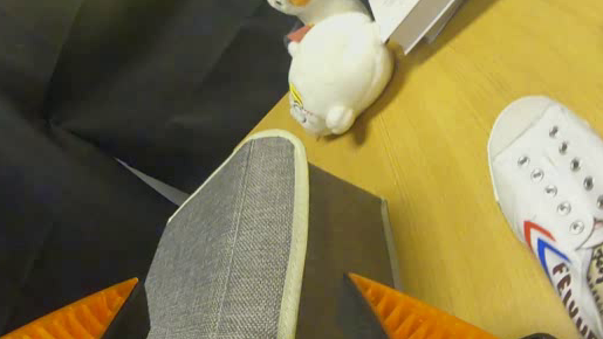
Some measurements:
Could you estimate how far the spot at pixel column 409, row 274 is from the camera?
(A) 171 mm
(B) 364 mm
B
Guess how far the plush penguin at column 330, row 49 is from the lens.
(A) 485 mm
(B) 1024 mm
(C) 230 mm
A
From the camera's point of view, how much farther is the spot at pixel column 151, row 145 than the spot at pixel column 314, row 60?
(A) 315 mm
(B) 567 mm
B
